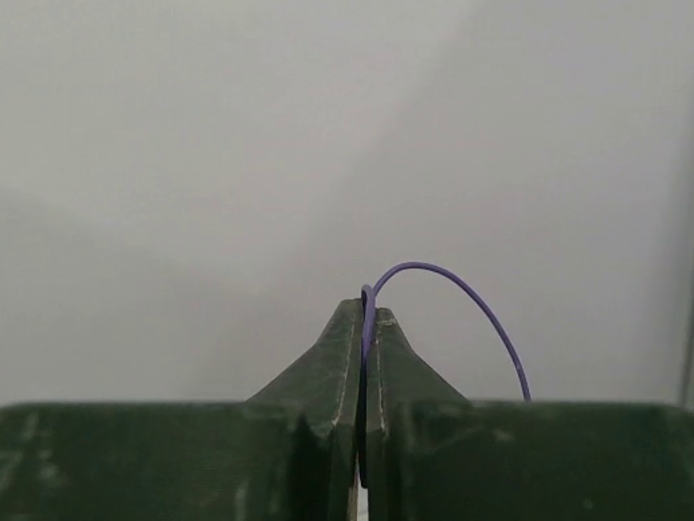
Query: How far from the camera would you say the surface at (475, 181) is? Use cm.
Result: 57.8 cm
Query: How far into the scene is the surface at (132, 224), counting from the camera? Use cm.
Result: 56.2 cm
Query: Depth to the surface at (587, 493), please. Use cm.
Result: 3.0 cm
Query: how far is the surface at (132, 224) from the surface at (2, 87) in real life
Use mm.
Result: 166 mm
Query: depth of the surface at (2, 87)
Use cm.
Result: 49.2 cm
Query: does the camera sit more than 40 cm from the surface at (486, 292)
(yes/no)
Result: yes
